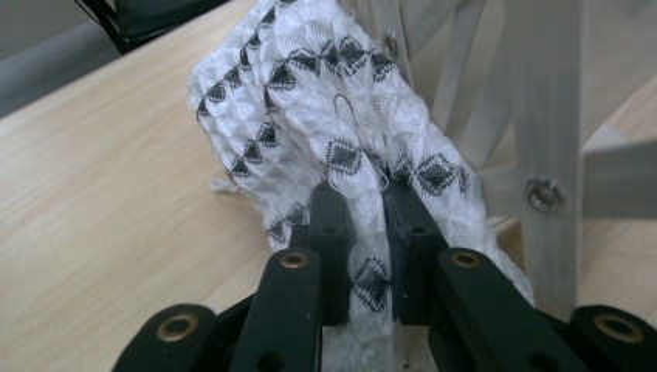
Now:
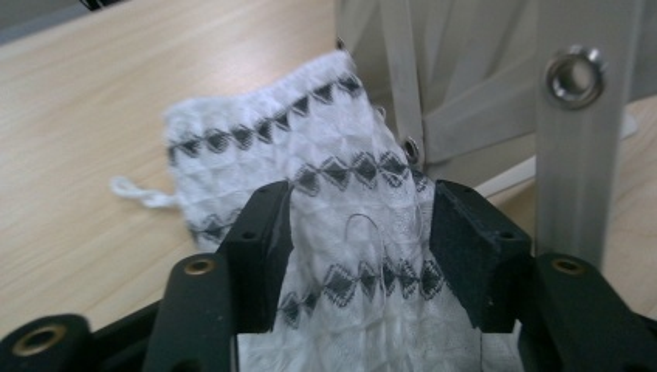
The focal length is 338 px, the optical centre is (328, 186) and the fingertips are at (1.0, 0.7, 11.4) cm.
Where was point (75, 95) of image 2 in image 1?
[116, 142]
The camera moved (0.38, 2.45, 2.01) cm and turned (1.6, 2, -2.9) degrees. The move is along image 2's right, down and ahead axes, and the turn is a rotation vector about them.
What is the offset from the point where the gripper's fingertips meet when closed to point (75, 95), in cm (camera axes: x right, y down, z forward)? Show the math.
Match in image 1: (116, 142)
Lens distortion: small
With the camera's turn undone = (116, 142) rotated by (-1.6, -2, 2.9) degrees = (102, 140)
Disparity in y = 140 - 95 = 45 px
Pixels from centre = 140 - 186 = -46 px
Depth = (focal length * move down - pixels from centre * move ahead) / disparity = (338 * 2.45 - (-46) * 2.01) / 45 = (828.1 - (-92.46)) / 45 = 920.56 / 45 = 20.5 cm
Right of the camera: about -15.6 cm
Down from the camera: about -5.6 cm
From the fingertips = (right, down, depth) - fingertips = (-15.6, -5.6, 20.5) - (1.0, 0.7, 11.4) = (-16.6, -6.3, 9.1) cm
Would closing now pinch that exact spot? no
